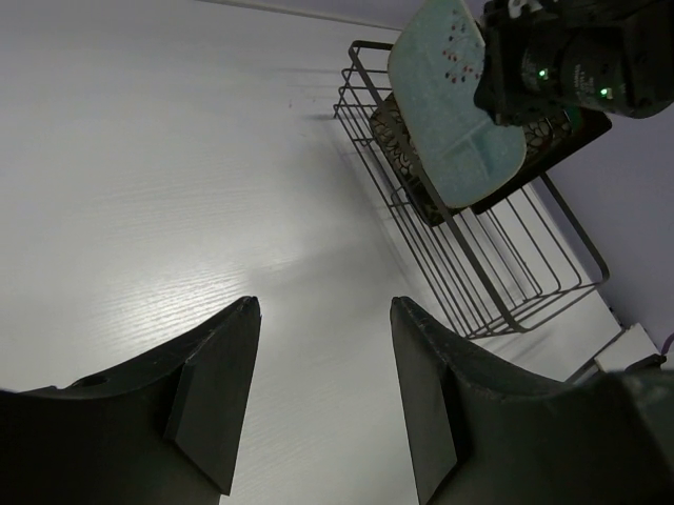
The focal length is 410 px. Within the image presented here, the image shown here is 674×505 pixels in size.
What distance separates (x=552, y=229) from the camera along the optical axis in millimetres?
764

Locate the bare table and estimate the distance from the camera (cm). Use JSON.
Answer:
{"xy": [157, 158], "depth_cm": 42.8}

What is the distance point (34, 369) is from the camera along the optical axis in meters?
0.293

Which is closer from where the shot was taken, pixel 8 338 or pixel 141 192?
pixel 8 338

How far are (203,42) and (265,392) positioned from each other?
0.457m

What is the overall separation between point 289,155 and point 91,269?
0.268 m

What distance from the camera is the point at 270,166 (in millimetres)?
497

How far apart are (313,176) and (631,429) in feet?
1.673

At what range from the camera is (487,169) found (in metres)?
0.436

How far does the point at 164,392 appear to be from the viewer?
0.232 ft

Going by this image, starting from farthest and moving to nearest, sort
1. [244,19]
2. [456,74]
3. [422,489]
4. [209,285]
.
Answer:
[244,19] → [456,74] → [209,285] → [422,489]

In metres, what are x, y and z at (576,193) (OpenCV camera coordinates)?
(0.454, -0.126, 0.783)

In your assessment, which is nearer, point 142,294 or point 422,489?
point 422,489

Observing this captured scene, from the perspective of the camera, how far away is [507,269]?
24.94 inches

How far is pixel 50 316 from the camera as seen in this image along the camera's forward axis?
31.3cm

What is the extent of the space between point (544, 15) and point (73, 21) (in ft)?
1.593

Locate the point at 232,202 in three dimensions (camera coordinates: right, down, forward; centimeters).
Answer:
(-11.7, -6.1, 44.8)

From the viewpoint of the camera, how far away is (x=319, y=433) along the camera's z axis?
37.7 cm
